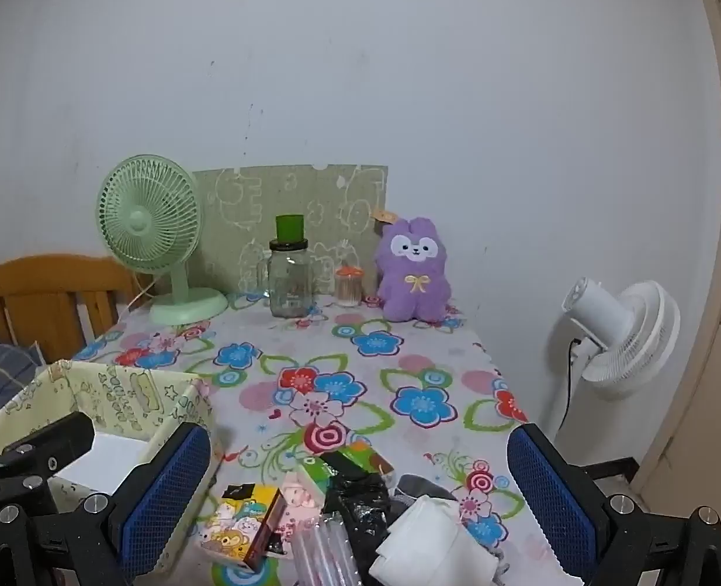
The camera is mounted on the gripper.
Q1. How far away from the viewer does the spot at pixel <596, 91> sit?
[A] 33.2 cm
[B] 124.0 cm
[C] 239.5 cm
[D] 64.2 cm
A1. D

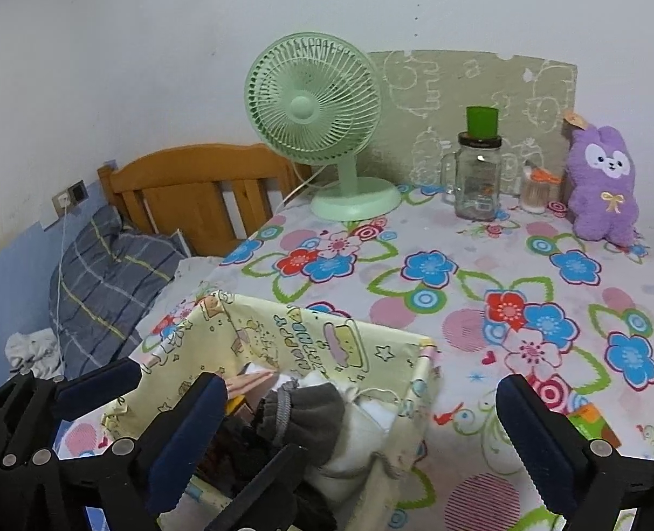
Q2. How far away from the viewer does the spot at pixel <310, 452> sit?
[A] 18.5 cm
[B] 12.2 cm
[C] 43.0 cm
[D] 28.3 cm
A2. A

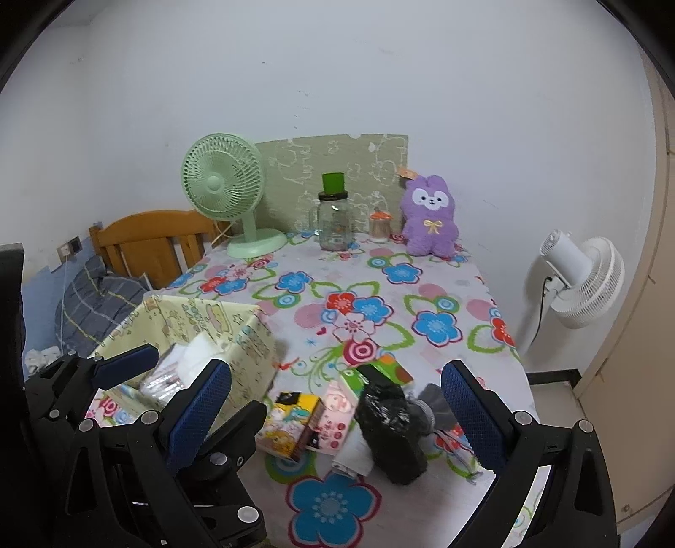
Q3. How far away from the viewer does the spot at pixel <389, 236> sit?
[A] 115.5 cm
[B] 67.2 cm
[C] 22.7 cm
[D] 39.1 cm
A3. B

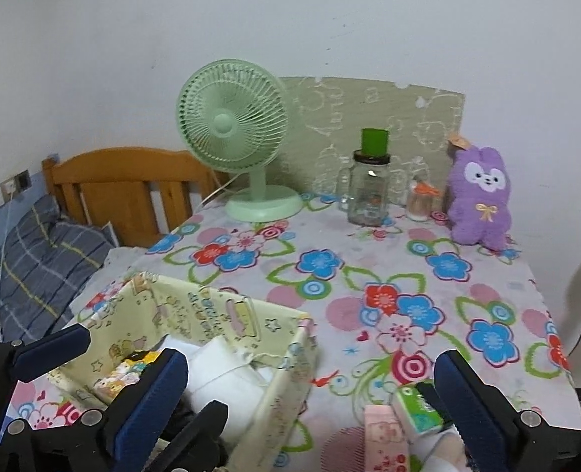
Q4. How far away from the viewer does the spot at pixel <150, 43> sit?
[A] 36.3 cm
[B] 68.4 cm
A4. B

